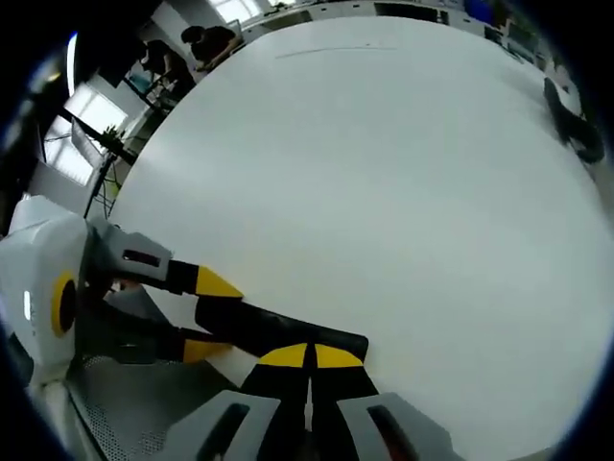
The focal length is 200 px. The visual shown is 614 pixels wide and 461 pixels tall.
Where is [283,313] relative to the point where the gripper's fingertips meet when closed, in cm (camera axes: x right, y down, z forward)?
(-3.1, -0.3, 2.4)

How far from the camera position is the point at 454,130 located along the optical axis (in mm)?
146

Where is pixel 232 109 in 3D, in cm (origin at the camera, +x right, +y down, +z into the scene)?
(-13.7, -24.6, 28.6)

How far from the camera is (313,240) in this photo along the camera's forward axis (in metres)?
0.162

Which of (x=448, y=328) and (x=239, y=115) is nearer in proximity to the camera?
(x=448, y=328)

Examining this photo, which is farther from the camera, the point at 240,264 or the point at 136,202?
the point at 136,202

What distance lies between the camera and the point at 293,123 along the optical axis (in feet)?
0.707

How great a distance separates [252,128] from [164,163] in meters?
0.245

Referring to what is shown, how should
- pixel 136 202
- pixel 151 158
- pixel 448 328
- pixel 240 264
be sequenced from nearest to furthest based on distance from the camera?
pixel 448 328 < pixel 240 264 < pixel 136 202 < pixel 151 158

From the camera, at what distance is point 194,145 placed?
292 millimetres

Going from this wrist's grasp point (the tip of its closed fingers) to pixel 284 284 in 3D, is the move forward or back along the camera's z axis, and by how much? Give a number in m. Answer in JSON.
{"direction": "forward", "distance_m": 0.031}

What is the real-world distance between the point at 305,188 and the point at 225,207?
0.303 feet

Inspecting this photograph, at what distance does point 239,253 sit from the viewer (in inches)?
7.16

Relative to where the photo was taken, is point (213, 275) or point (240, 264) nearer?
point (213, 275)

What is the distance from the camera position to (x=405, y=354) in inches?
4.49

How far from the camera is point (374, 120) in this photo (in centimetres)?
17.9

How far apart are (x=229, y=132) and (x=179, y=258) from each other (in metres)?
0.200

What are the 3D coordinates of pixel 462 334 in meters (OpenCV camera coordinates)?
(0.109, 0.062, 0.103)

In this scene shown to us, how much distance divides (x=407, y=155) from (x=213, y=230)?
209mm

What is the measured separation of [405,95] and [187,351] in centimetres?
34.4

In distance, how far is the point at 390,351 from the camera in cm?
11.8

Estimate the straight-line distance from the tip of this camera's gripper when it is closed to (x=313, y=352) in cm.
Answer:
2.7

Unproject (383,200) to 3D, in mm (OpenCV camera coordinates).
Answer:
(59, -37, 152)

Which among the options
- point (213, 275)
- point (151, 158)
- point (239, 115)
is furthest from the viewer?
point (151, 158)

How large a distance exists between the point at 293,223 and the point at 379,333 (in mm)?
112

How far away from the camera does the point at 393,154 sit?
160mm

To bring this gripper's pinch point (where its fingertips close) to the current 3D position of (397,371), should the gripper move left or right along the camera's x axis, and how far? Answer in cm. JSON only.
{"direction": "right", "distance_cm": 5.0}
